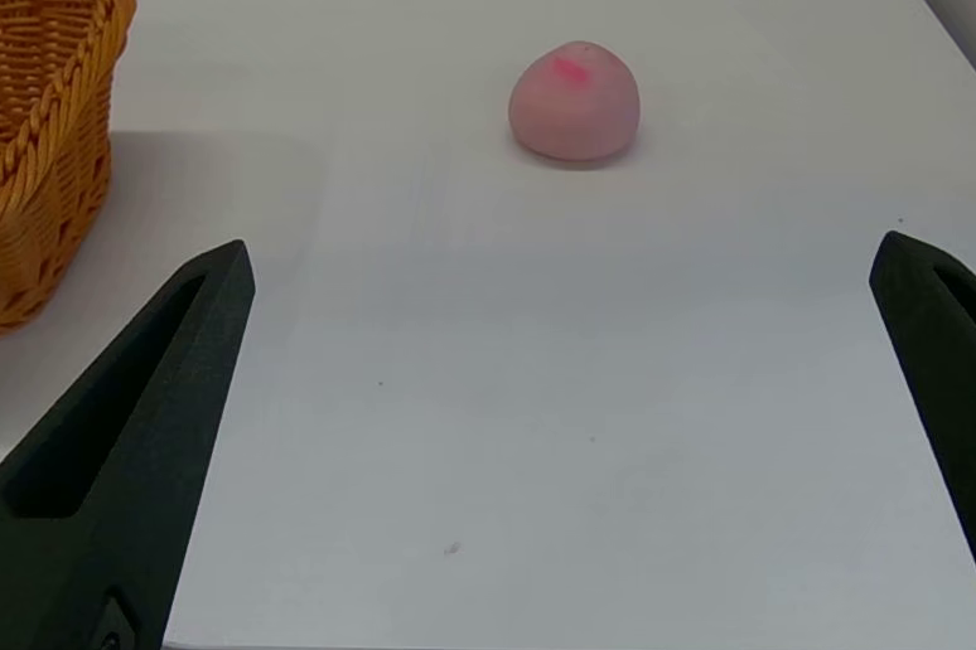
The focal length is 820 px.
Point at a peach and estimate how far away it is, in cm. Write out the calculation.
Location: (573, 101)
Edges: (508, 103), (641, 103)
Span in pixels = 641 - 508 = 133 px
True span ~ 6.3 cm
Depth = focal length * true span / span in pixels = 820 * 6.3 / 133 = 38.8 cm
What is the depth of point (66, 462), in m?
0.084
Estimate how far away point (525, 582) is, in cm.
25.2
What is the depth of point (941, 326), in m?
0.106
